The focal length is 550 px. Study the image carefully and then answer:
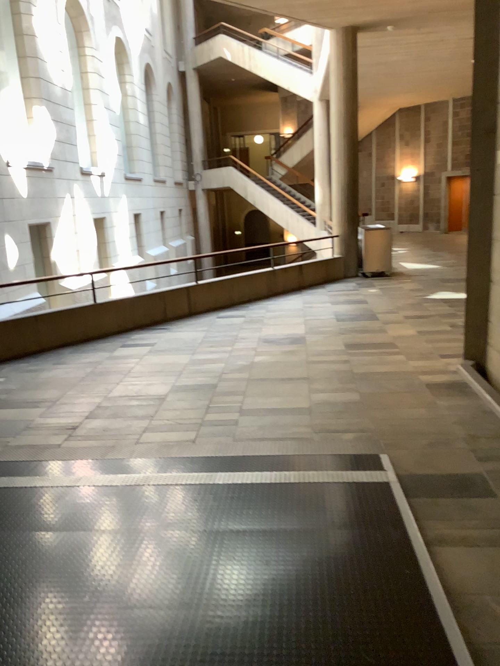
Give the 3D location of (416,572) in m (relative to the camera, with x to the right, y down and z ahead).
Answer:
(0.75, 1.10, 2.46)

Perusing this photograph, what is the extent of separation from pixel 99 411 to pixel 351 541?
9.34ft

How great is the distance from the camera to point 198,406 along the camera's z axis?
4918mm

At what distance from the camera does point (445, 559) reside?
2.68 metres

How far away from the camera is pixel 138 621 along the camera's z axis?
2230mm

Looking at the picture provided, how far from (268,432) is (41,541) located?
1.84 metres

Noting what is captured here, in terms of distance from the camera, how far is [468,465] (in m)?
3.57

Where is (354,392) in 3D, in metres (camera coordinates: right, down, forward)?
(0.94, 0.60, 4.92)

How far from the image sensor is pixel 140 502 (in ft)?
10.7

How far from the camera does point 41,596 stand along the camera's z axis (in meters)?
2.42

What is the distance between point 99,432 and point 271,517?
1.95m

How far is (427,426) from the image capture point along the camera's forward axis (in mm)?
4145

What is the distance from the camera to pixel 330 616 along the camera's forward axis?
2.21 metres

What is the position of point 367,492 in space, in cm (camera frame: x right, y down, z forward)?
(69, 97, 322)

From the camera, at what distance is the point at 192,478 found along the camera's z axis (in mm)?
3535

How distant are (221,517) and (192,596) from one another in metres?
0.67

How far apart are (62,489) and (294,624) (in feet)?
6.28
